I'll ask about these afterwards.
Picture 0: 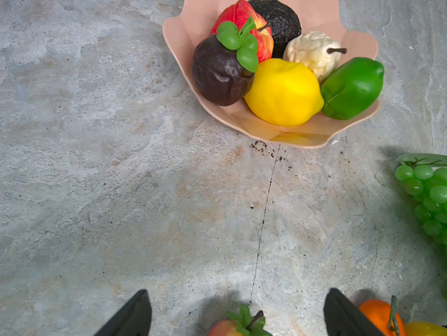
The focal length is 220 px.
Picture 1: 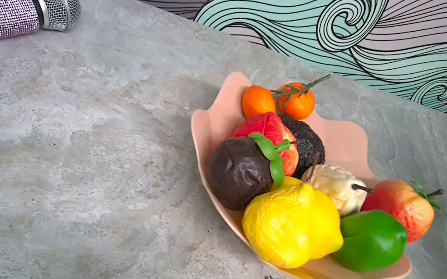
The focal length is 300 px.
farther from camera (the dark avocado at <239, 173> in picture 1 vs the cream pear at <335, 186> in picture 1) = cream pear
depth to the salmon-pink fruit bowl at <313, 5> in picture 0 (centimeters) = 30.4
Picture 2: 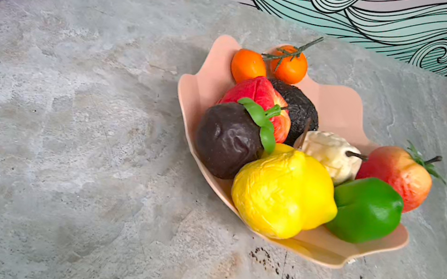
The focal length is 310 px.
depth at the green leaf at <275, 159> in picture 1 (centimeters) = 24.9
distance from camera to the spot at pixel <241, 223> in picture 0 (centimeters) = 24.3
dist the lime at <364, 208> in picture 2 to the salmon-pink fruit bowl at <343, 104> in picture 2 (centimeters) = 16.9
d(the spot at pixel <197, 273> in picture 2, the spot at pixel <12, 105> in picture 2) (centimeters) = 21.4
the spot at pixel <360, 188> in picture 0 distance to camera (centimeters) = 27.9
